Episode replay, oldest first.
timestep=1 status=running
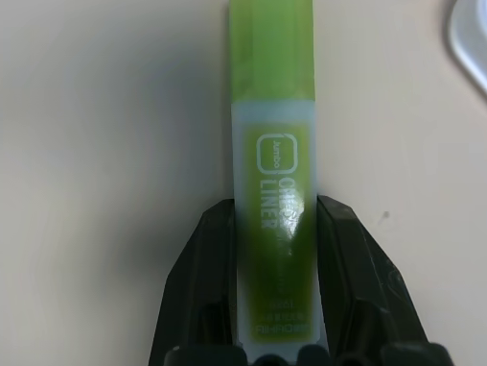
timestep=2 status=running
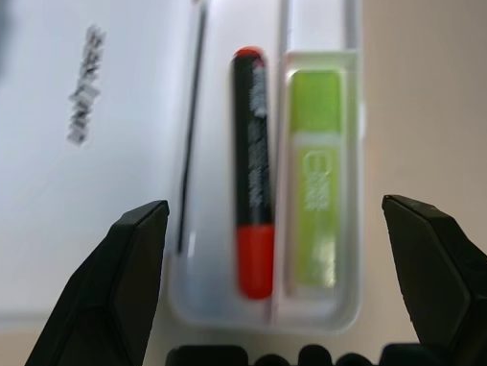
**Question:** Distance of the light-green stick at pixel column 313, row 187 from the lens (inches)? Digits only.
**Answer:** 7.0

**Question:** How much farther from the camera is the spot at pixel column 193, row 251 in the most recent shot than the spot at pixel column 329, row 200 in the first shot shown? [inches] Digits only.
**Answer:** 2.7

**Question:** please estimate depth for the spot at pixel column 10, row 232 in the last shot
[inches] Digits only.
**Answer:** 5.3

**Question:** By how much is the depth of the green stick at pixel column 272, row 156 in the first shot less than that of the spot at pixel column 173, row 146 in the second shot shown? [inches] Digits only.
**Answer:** 3.3

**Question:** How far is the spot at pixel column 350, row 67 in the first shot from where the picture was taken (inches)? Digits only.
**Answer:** 4.6

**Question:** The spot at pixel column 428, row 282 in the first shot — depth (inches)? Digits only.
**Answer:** 4.6

